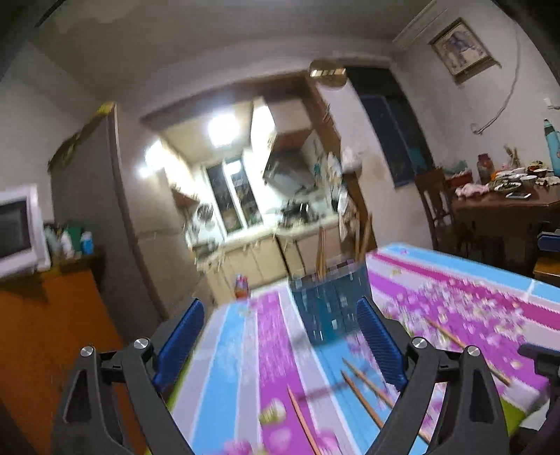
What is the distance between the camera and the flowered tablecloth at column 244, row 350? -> The flowered tablecloth at column 244, row 350 sits about 45.5 centimetres away.
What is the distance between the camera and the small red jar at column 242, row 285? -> The small red jar at column 242, row 285 sits about 284.1 centimetres away.
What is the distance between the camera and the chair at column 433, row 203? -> The chair at column 433, row 203 sits about 165.5 centimetres away.
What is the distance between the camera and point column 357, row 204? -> Point column 357, row 204 sits about 162.2 centimetres away.
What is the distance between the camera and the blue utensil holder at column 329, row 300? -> The blue utensil holder at column 329, row 300 sits about 36.9 centimetres away.
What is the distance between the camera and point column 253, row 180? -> Point column 253, row 180 sits about 370.5 centimetres away.
